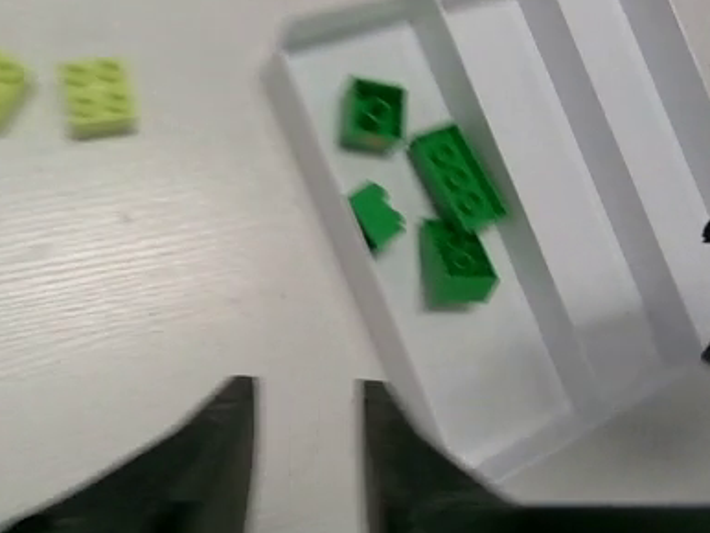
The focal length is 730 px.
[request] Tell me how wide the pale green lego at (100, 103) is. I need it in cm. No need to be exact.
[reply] approx. 3 cm
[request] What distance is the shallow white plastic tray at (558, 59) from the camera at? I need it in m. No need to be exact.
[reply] approx. 0.45 m
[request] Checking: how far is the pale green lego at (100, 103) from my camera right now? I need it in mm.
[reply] approx. 353 mm
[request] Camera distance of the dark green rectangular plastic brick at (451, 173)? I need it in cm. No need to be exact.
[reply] approx. 42 cm
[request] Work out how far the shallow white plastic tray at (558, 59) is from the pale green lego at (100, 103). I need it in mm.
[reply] approx. 281 mm
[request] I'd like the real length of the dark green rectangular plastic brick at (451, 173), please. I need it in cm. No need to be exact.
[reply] approx. 6 cm
